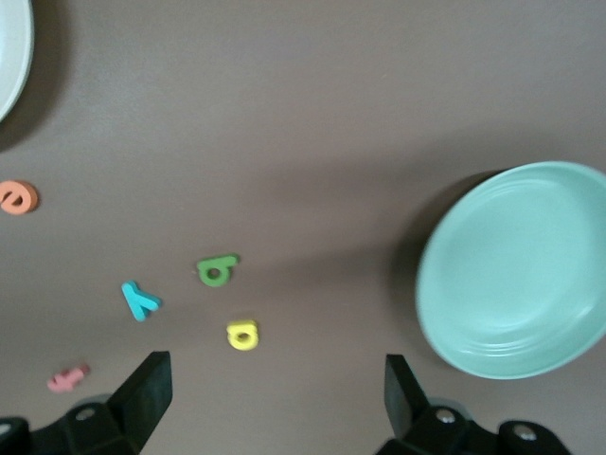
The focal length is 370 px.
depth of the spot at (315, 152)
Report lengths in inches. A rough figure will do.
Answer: 12 inches
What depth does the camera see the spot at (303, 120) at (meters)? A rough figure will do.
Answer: 0.29 meters
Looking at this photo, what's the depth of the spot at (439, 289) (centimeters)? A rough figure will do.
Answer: 32 centimeters
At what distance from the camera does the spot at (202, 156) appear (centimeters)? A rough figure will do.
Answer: 29 centimeters
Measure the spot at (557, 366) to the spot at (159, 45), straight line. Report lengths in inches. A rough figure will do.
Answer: 17 inches
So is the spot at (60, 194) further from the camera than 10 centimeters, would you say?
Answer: Yep
